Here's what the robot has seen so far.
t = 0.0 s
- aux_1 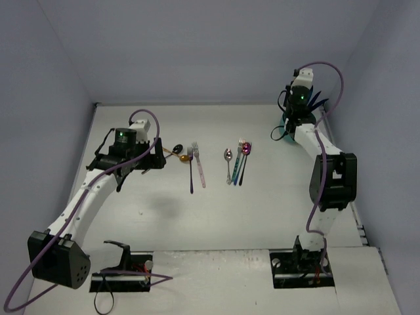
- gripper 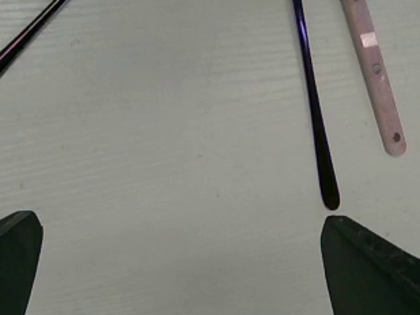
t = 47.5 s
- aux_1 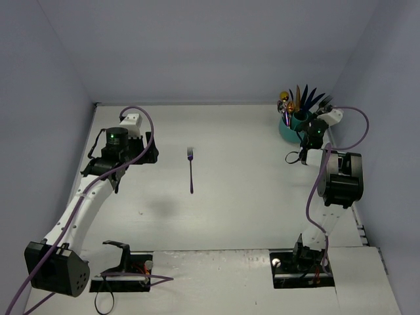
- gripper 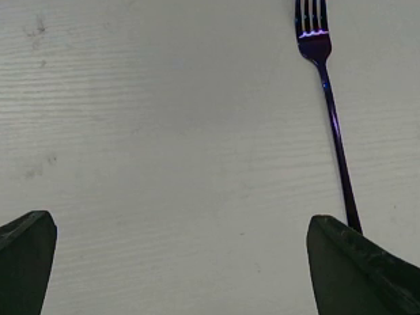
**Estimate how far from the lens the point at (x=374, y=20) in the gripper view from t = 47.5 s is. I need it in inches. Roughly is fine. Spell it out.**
fifteen inches

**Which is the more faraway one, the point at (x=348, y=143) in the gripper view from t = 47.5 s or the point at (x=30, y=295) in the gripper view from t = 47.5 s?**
the point at (x=348, y=143) in the gripper view from t = 47.5 s

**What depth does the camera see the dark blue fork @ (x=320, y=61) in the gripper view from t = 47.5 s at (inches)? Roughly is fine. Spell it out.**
fourteen inches

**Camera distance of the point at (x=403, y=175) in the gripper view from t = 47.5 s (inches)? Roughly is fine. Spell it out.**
fourteen inches

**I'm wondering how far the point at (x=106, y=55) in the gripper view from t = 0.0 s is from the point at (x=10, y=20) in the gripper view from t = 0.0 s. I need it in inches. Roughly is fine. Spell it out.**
two inches

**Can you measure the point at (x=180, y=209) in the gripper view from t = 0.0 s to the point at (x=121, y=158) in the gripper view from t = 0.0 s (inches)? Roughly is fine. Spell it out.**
two inches

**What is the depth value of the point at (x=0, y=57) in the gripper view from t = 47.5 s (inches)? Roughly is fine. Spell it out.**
thirteen inches

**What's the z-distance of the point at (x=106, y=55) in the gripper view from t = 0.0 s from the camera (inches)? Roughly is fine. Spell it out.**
twelve inches

